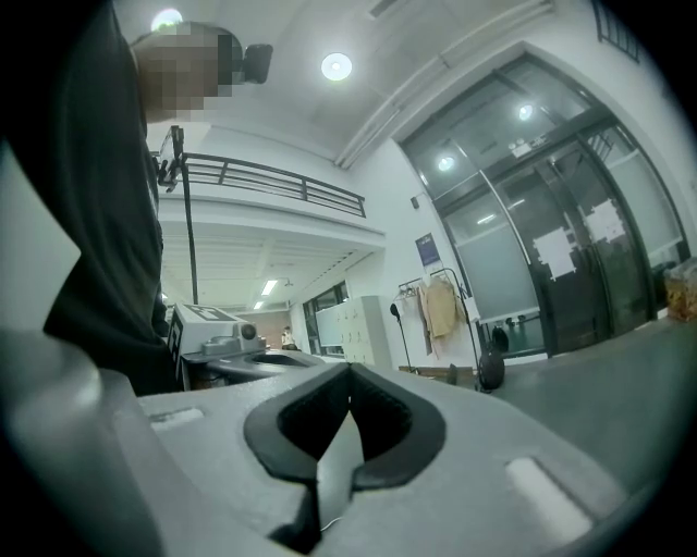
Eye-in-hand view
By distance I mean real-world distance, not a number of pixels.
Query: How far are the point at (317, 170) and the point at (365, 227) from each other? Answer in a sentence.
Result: They're about 1.62m apart.
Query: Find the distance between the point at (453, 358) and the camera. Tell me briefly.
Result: About 1.92m.
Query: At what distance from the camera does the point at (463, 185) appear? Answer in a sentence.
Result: That's 1.95m.
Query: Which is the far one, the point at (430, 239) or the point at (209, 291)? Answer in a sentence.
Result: It's the point at (209, 291).
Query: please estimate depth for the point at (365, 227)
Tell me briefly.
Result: 2.64m or so.
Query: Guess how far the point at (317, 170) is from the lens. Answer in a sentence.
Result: I'd estimate 2.88m.
